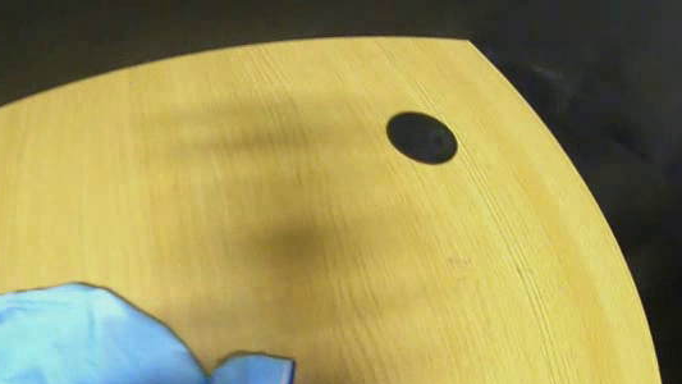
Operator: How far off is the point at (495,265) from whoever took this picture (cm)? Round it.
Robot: Depth: 24 cm.
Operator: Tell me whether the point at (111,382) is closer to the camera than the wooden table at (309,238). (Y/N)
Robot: Y
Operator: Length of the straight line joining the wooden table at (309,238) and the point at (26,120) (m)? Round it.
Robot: About 0.26 m, straight-line.
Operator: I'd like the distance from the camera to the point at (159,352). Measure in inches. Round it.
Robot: 7 in, roughly.
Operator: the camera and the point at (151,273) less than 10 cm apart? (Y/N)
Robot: N
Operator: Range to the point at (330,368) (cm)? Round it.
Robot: 18 cm.
